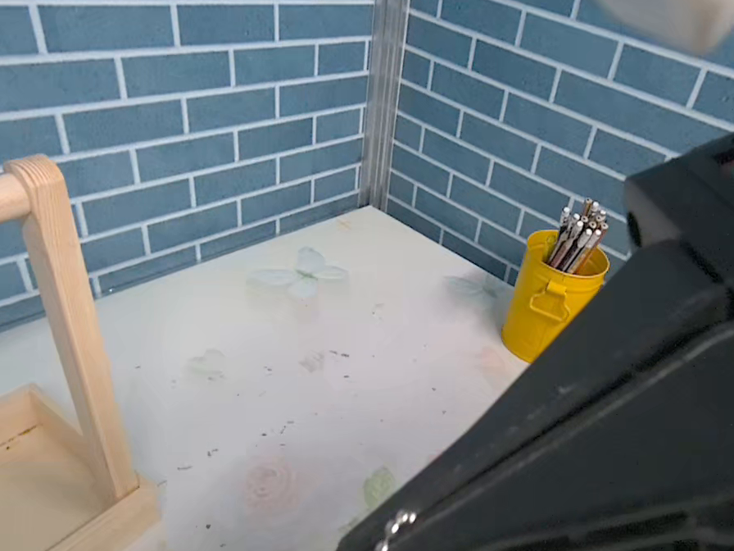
which nearer the surface at (394, 213) or the surface at (27, 107) ... the surface at (27, 107)
the surface at (140, 70) distance to camera ... 60.7 cm
the surface at (307, 307) / the surface at (394, 213) distance ... 30.1 cm
depth to the surface at (146, 412) ... 49.6 cm
